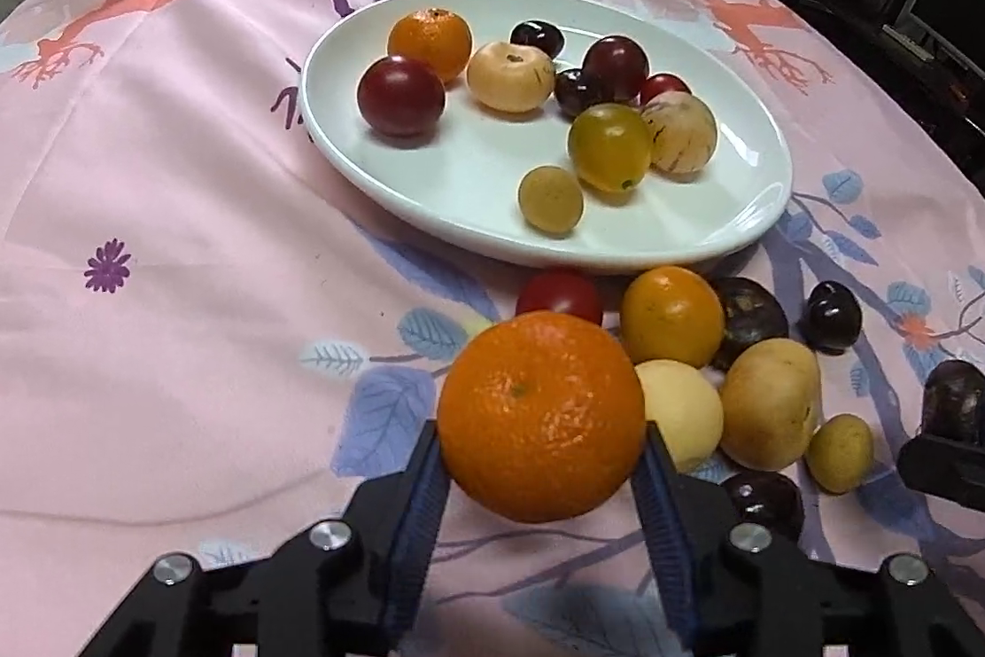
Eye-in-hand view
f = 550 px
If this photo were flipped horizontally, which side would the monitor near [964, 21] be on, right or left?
Left

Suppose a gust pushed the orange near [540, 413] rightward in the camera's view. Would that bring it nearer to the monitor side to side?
Yes

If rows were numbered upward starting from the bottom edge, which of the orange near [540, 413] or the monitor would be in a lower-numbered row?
The orange

